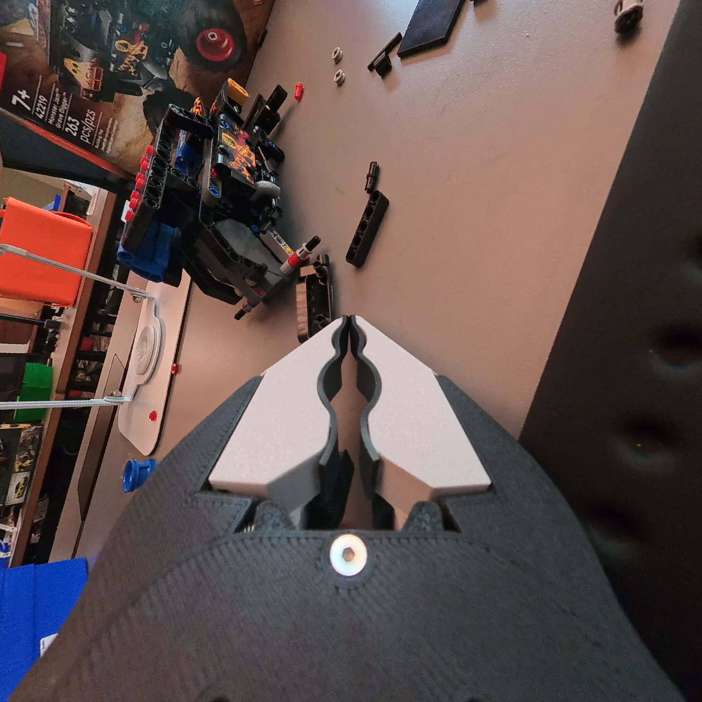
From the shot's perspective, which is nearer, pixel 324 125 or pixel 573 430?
pixel 573 430

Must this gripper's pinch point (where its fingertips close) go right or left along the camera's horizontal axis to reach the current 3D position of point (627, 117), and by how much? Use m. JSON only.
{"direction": "right", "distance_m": 0.089}

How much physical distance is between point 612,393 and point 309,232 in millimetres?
181

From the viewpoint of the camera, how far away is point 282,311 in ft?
0.667

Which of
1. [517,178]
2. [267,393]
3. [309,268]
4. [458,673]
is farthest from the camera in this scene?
[309,268]

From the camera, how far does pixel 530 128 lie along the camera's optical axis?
0.114 metres

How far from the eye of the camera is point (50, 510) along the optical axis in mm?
1556

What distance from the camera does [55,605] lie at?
13.39 inches

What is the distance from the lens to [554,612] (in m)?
0.043

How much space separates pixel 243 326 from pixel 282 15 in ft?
1.024

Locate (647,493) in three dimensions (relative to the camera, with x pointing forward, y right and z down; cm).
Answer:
(6.5, 6.5, 3.1)

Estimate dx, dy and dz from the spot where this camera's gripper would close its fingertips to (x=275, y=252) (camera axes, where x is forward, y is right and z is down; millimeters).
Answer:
(41, -49, -49)

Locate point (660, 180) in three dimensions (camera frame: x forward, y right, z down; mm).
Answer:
(73, 77, -43)

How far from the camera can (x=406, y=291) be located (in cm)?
13.9

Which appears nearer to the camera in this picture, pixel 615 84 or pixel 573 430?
pixel 573 430

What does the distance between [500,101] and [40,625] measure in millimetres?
597

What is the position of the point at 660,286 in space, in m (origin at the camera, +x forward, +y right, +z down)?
(0.069, 0.073, -0.015)

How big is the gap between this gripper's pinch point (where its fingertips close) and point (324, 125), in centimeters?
15.6

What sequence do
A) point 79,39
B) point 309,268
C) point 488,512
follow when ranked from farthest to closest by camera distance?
point 79,39 → point 309,268 → point 488,512

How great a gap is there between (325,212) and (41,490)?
2.188 meters

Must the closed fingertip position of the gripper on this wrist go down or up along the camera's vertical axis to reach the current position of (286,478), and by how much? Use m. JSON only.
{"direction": "down", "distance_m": 0.044}

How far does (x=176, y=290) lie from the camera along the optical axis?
0.347 meters

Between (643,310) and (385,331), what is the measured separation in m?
0.090

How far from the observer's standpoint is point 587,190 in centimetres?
9.9

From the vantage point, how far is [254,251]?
17.9 centimetres

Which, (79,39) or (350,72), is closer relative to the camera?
(350,72)

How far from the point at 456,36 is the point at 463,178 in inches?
3.17
